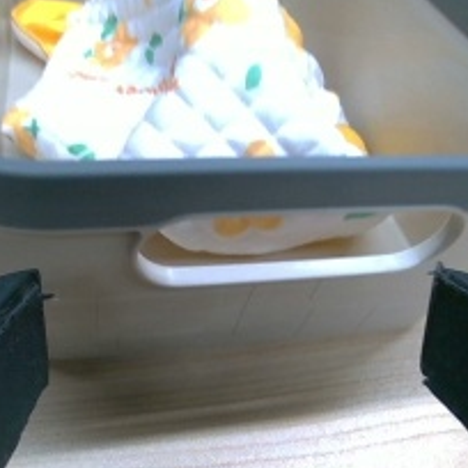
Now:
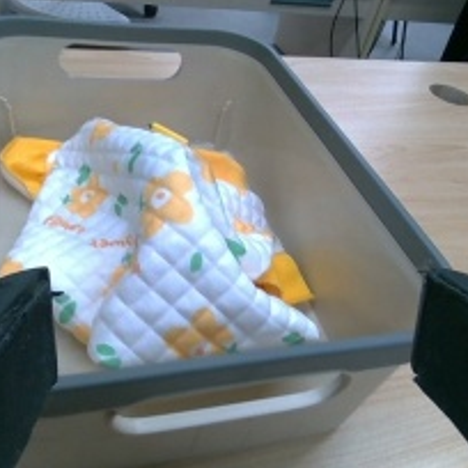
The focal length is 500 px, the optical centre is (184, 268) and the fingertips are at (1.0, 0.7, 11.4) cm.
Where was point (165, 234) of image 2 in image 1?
[212, 38]
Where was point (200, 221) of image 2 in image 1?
[260, 21]
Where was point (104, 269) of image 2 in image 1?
[131, 117]
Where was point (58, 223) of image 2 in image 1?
[77, 76]
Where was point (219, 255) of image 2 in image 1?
[284, 67]
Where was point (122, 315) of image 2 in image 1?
[156, 142]
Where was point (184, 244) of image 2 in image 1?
[239, 51]
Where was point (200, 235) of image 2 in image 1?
[260, 39]
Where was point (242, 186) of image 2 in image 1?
[300, 46]
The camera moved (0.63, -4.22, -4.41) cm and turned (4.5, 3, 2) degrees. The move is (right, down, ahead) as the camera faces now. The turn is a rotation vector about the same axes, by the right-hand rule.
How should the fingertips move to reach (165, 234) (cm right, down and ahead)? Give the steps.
In image 1: (212, 38)
Lens distortion: small
Corrected for the turn = (212, 38) rotated by (-4.5, -3, -2) degrees = (178, 84)
Parallax in y = 84 − 234 = -150 px
Pixels from centre = 84 − 268 = -184 px
Depth = (focal length × move down − pixels from centre × move ahead) ÷ parallax = (500 × (-4.22) − (-184) × (-4.41)) ÷ (-150) = (-2110 − 811.44) ÷ (-150) = -2921.44 ÷ (-150) = 19.5 cm
Right of the camera = (x − centre x) × depth ÷ focal length = (165 − 184) × 19.5 ÷ 500 = -0.7 cm
Down from the camera = (y − centre y) × depth ÷ focal length = (234 − 268) × 19.5 ÷ 500 = -1.3 cm
From the fingertips = (right, down, depth) − fingertips = (-0.7, -1.3, 19.5) − (1.0, 0.7, 11.4) = (-1.7, -2.0, 8.1) cm
Would the fingertips close on that exact spot? no
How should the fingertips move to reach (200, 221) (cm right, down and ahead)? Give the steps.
In image 1: (260, 21)
Lens distortion: small
Corrected for the turn = (260, 21) rotated by (-4.5, -3, -2) degrees = (224, 67)
Parallax in y = 67 − 221 = -154 px
Pixels from centre = 67 − 268 = -201 px
Depth = (focal length × move down − pixels from centre × move ahead) ÷ parallax = (500 × (-4.22) − (-201) × (-4.41)) ÷ (-154) = (-2110 − 886.41) ÷ (-154) = -2996.41 ÷ (-154) = 19.5 cm
Right of the camera = (x − centre x) × depth ÷ focal length = (200 − 184) × 19.5 ÷ 500 = 0.6 cm
Down from the camera = (y − centre y) × depth ÷ focal length = (221 − 268) × 19.5 ÷ 500 = -1.8 cm
From the fingertips = (right, down, depth) − fingertips = (0.6, -1.8, 19.5) − (1.0, 0.7, 11.4) = (-0.4, -2.5, 8.1) cm
Would the fingertips close on that exact spot? no
